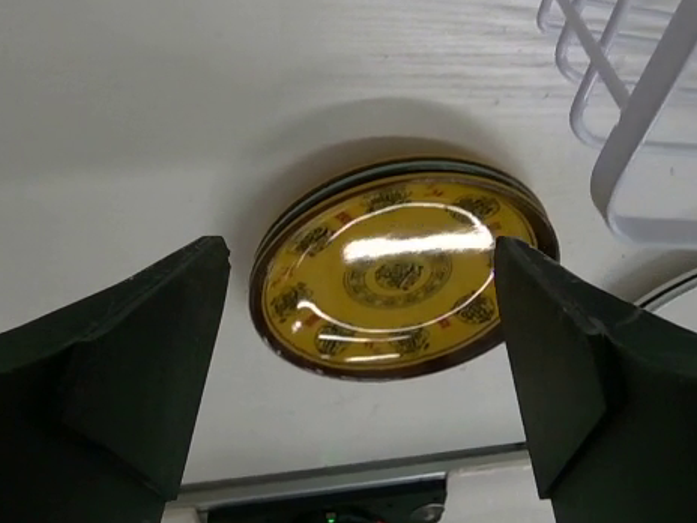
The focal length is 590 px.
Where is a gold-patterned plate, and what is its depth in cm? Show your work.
Pixel: (370, 287)
Endpoints: (250, 299), (555, 238)
Size in pixels = √((555 - 250)² + (299 - 238)²) = 311 px
Real size ≈ 14.6 cm
Depth = focal length × real size / size in pixels = 590 × 14.6 / 311 = 27.7 cm
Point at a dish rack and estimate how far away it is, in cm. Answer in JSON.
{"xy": [687, 14], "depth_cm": 12.5}
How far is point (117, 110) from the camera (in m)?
0.23
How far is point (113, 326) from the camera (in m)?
0.09
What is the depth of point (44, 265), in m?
0.28
